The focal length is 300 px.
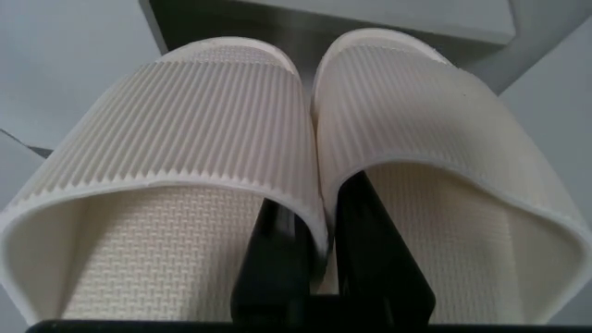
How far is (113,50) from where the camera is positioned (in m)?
0.22

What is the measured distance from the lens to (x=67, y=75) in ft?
0.83

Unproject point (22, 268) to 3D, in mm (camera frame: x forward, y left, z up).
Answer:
(98, 89, -34)

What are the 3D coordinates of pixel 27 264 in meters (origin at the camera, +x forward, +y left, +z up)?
(0.100, 0.089, -0.033)

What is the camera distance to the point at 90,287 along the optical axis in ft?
0.36

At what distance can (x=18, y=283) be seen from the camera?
0.10m

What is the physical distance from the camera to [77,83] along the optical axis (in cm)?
26.3

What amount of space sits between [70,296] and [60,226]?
0.03 m

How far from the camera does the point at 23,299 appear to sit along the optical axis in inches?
3.82

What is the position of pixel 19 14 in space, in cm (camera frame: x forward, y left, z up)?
(20.4, 18.8, 10.3)

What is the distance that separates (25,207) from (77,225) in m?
0.04

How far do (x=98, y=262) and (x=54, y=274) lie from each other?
0.01 metres

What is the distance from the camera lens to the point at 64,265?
0.374 ft

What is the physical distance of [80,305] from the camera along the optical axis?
0.11 meters

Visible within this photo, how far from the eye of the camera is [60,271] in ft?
0.37
